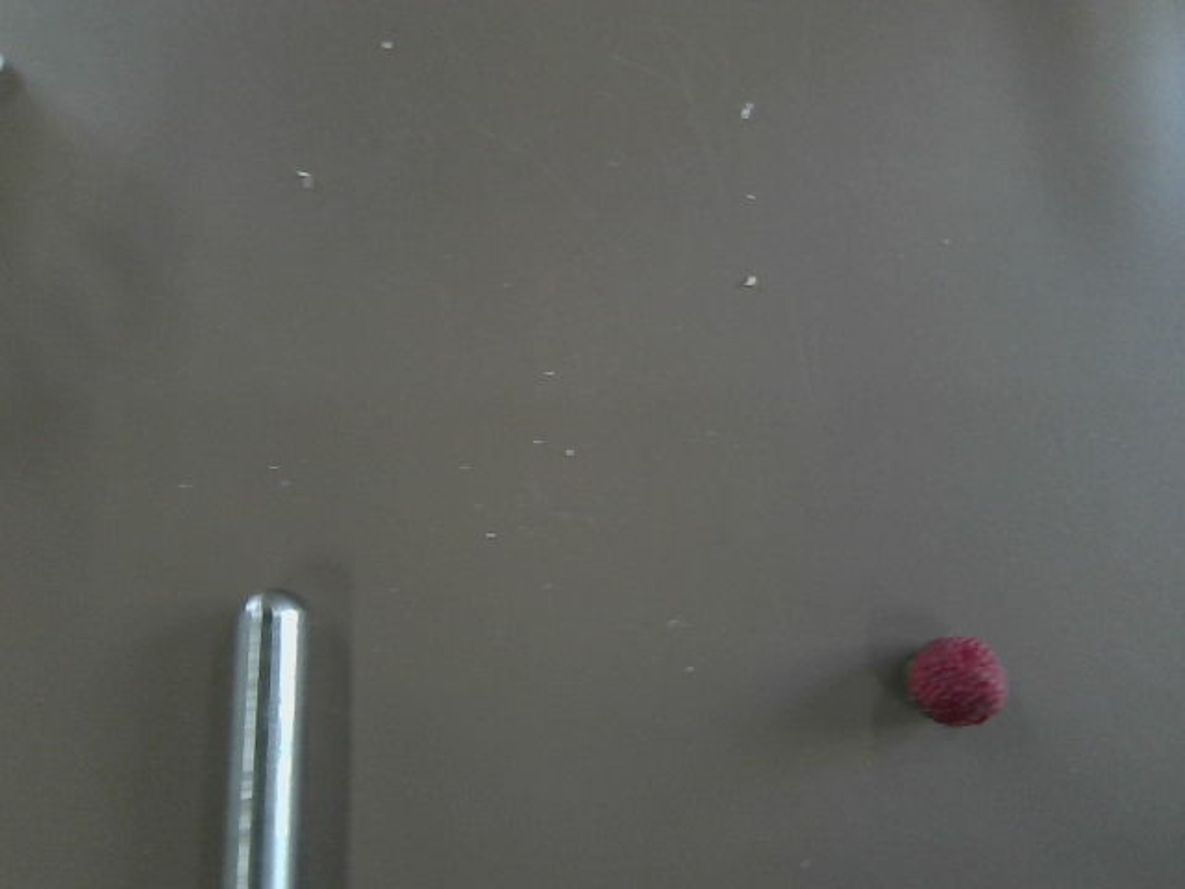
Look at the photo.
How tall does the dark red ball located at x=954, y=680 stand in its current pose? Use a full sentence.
In this pose, the height of the dark red ball located at x=954, y=680 is 2.4 centimetres.
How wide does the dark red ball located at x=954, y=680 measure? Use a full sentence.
The width of the dark red ball located at x=954, y=680 is 3.2 centimetres.
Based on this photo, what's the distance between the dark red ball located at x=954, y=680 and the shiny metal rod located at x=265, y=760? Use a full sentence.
The dark red ball located at x=954, y=680 and the shiny metal rod located at x=265, y=760 are 23.1 centimetres apart.
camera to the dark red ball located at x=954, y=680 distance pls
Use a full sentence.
In camera coordinates, the dark red ball located at x=954, y=680 has a depth of 29.4 centimetres.
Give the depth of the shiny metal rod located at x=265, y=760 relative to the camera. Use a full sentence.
In camera coordinates, the shiny metal rod located at x=265, y=760 has a depth of 28.0 centimetres.
